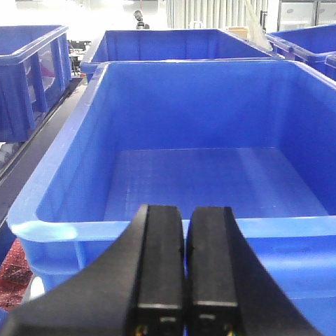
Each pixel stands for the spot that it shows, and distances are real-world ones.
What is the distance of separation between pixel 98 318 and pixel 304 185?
0.497 meters

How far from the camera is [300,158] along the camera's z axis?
0.530 metres

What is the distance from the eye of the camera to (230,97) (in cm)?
57.9

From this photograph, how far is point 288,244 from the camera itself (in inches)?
6.96

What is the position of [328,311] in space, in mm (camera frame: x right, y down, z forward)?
(93, 83, 204)

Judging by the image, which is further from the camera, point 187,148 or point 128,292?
point 187,148

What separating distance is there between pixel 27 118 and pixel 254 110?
0.429 m

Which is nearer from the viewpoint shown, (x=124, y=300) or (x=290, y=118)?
(x=124, y=300)

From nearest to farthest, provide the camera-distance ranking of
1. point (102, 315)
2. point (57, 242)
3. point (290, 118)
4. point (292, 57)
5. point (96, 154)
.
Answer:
point (102, 315), point (57, 242), point (96, 154), point (290, 118), point (292, 57)

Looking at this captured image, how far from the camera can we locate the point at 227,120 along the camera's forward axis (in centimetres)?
60.2

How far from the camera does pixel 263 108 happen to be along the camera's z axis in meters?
0.589

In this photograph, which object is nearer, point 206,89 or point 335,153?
point 335,153

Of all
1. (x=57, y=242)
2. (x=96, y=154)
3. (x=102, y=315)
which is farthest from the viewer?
(x=96, y=154)

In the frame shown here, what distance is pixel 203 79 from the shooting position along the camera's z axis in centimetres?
56.2

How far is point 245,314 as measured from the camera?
70 mm

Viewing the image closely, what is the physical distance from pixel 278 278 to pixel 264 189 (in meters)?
0.338

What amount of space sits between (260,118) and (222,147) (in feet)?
0.277

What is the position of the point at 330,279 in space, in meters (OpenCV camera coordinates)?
(0.082, 0.057, 0.178)

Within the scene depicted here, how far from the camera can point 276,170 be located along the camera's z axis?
0.558 metres

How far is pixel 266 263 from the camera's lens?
183 mm

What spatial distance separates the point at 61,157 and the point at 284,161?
42.5 centimetres

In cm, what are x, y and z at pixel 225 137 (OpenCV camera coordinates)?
(10.3, -5.5, 62.1)

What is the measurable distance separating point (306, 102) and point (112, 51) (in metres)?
0.582
